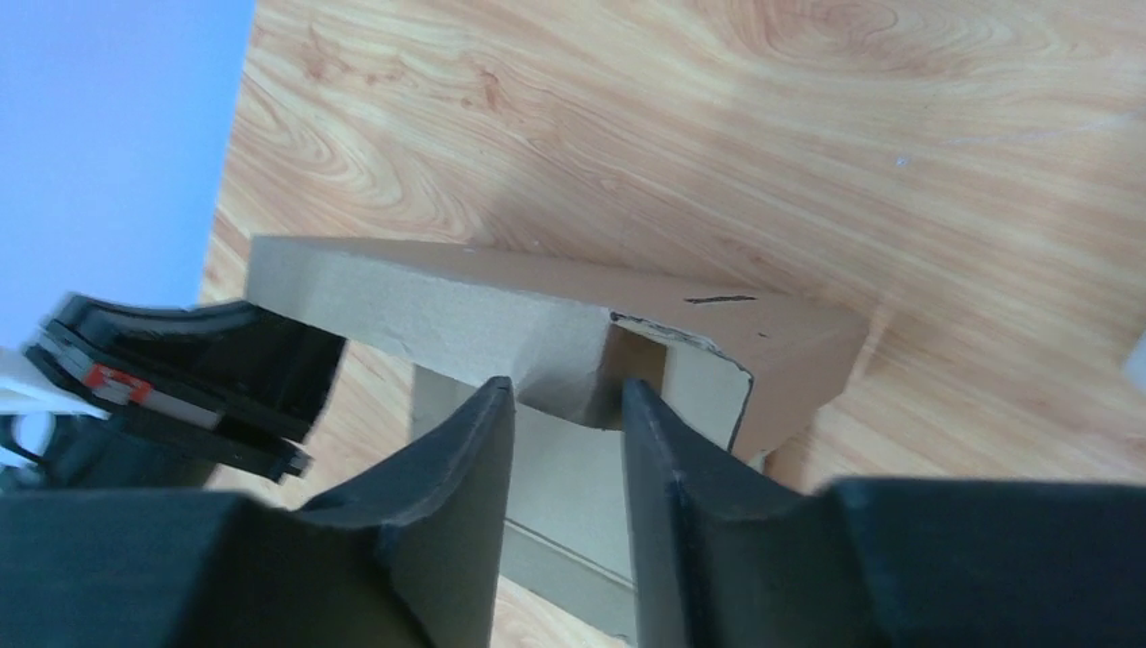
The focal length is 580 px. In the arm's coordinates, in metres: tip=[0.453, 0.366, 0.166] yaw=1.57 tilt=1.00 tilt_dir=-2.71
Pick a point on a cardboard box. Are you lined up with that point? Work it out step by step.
Cardboard box: pixel (562, 324)
Spot straight below the gripper: (551, 389)
Offset right in the image ≈ 0.003 m
Offset up in the image ≈ 0.017 m
Image right, in the arm's axes = (cos(yaw), sin(yaw)) = (cos(1.57), sin(1.57)) = (0.001, 1.000)
Image up, in the arm's axes = (-sin(yaw), cos(yaw)) = (-1.000, 0.001)
Move = offset right · image right + offset up · image up = 0.003 · (0.001, 1.000) + 0.017 · (-1.000, 0.001) = (-0.017, 0.003) m
New position = tip + move = (0.453, 0.366) + (-0.017, 0.003) = (0.436, 0.369) m
Distance to move = √((-0.017)² + 0.003²) = 0.017 m
Lined up (within 0.02 m)? 0.017 < 0.02, so yes
